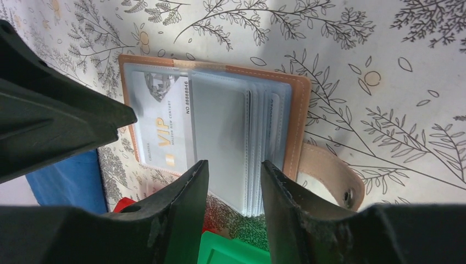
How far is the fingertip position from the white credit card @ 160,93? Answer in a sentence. That's about 83 millimeters.
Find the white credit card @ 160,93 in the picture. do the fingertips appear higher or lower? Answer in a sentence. In the picture, the fingertips appear lower than the white credit card @ 160,93.
